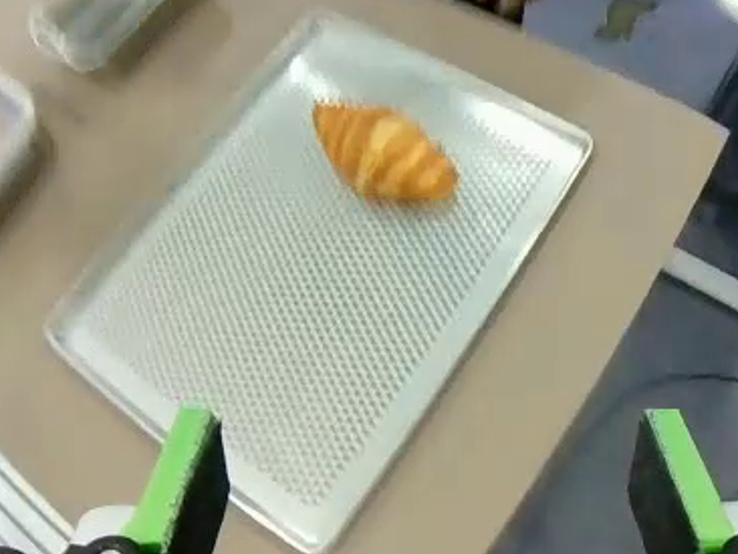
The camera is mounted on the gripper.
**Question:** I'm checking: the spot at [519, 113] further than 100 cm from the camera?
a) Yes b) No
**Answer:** b

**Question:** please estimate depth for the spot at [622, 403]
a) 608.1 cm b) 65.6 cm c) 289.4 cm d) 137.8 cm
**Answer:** d

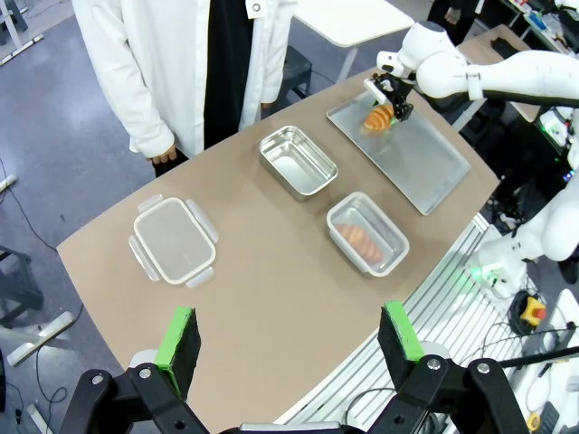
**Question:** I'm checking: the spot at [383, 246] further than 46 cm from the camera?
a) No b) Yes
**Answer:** b

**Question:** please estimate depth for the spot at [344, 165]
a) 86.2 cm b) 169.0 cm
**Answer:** a

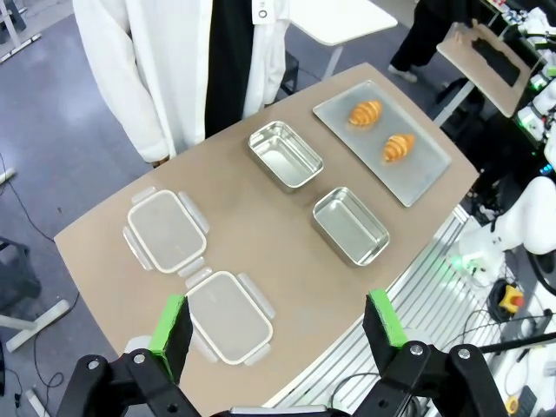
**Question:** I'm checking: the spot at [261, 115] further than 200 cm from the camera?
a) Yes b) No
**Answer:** b

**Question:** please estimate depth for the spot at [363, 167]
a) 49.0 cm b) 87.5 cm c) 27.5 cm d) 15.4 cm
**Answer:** b

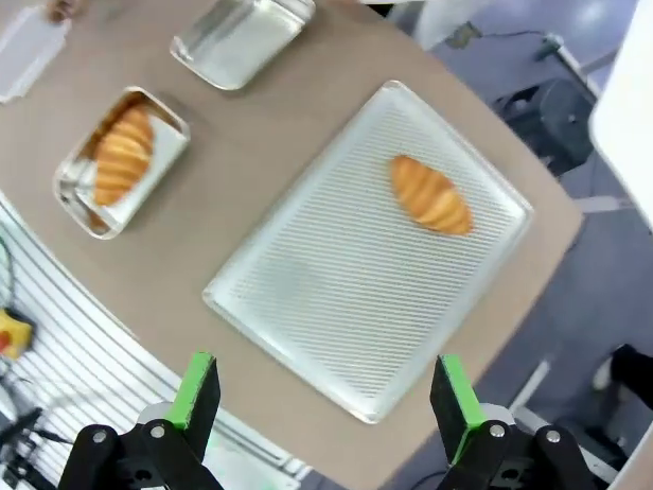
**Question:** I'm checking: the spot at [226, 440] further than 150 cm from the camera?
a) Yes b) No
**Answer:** b

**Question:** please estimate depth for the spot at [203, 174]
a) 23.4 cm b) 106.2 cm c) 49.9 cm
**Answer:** c

